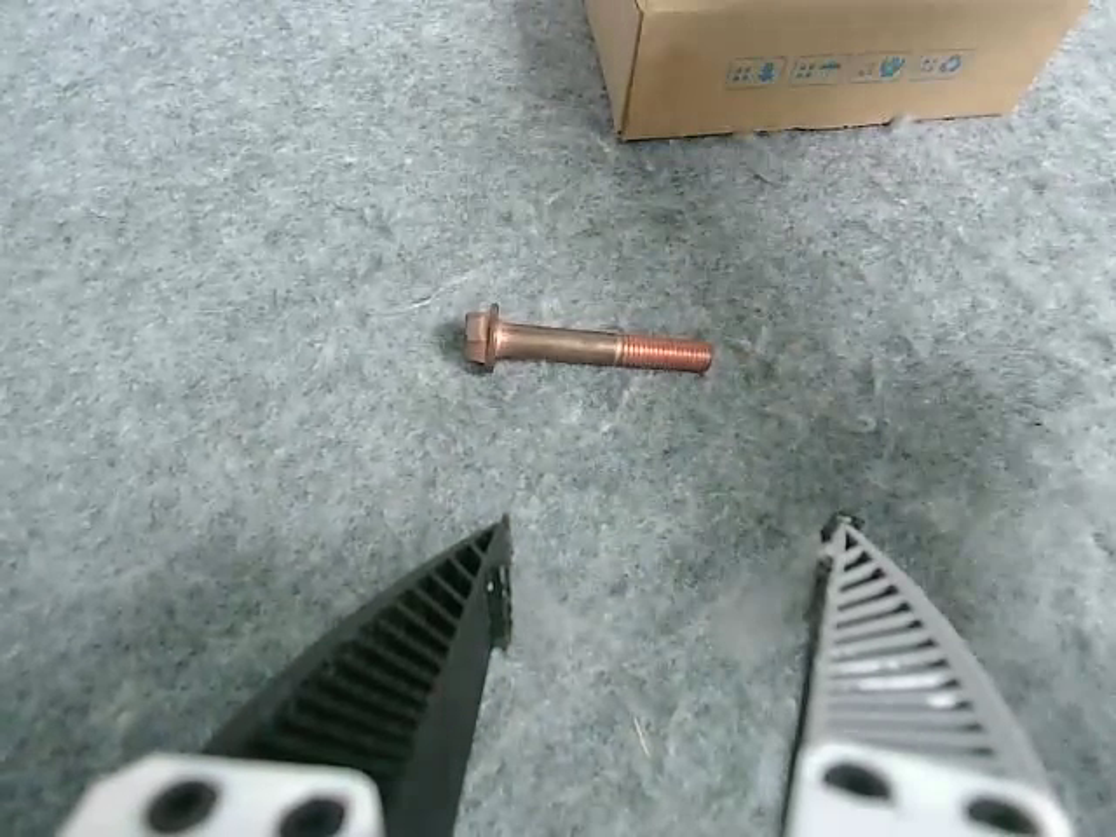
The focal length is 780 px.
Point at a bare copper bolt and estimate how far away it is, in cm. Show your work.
Pixel: (585, 344)
Edge pixels: (464, 335), (706, 341)
Span in the image = sqrt((706 - 464)^2 + (341 - 335)^2) = 242 px
True span: about 7.3 cm
Distance = focal length * true span / span in the image = 780 * 7.3 / 242 = 23.5 cm
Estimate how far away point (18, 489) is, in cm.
21.8
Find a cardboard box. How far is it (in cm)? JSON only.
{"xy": [839, 70], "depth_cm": 27.0}
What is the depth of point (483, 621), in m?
0.120
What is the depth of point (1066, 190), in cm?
28.3
